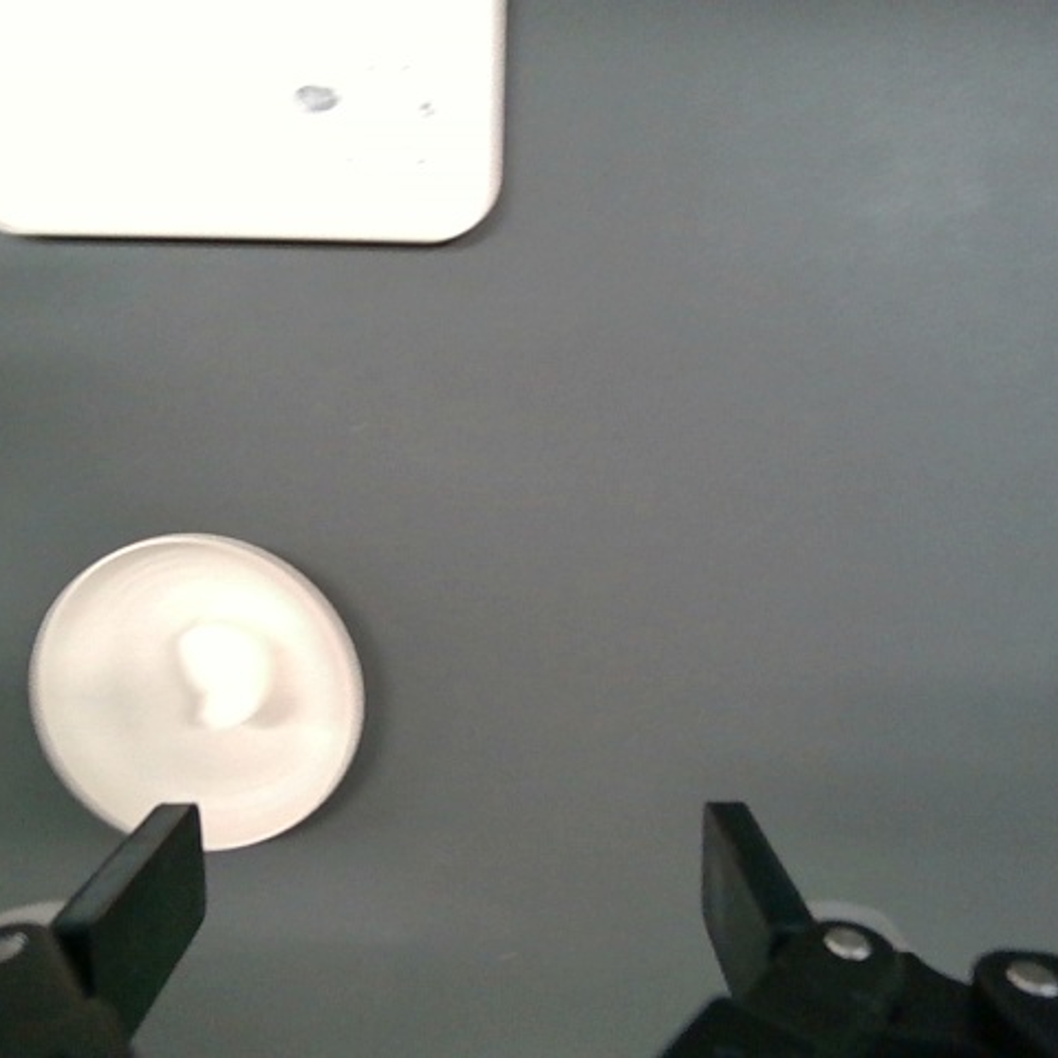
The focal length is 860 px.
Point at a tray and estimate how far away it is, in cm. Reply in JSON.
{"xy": [181, 131], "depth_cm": 48.4}
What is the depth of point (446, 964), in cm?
56.2
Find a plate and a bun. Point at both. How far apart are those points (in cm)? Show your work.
Plate: at (91, 662), depth ≈ 53.0 cm
Bun: at (225, 671), depth ≈ 52.9 cm
Difference in the image plane ≈ 8.5 cm
Depth difference = 53.0 - 52.9 = 0.1 cm
Total distance = √(difference in the image plane² + depth difference²) = √(8.5² + 0.1²) = 8.5 cm
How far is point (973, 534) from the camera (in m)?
0.515
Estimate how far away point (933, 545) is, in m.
0.516
